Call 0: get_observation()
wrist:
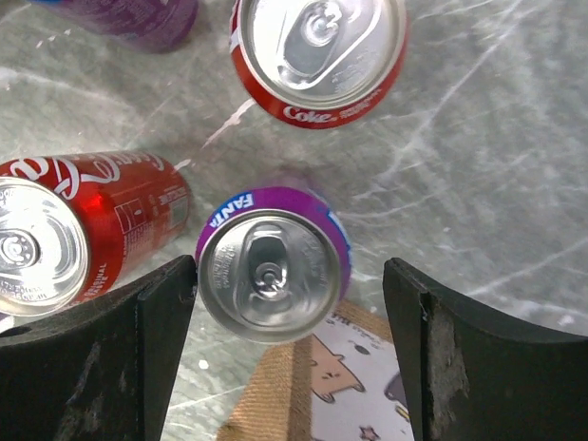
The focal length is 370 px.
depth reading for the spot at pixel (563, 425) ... 54 mm
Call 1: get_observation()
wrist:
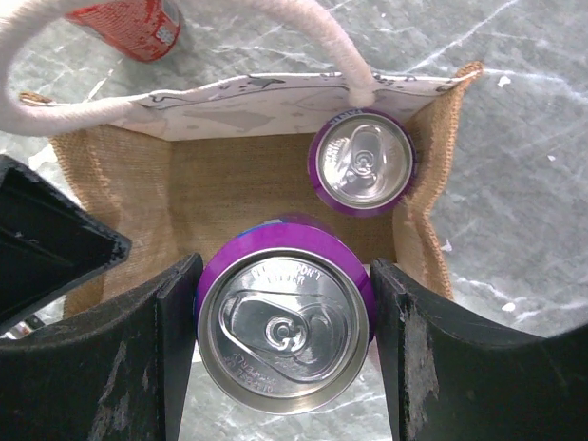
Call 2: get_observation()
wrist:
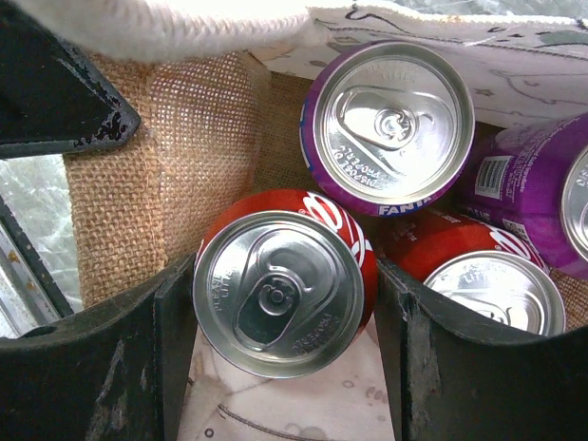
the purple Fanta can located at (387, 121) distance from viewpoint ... 125 mm
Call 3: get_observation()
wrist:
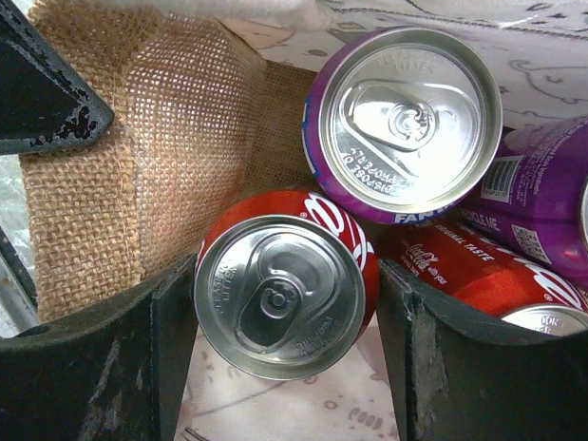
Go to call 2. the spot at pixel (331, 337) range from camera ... 119 mm
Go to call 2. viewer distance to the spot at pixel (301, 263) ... 115 mm
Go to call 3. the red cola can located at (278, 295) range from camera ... 110 mm
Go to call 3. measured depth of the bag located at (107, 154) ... 108 mm
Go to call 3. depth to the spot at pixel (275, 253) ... 111 mm
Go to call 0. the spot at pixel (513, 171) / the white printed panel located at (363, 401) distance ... 175 mm
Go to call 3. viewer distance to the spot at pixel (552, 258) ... 118 mm
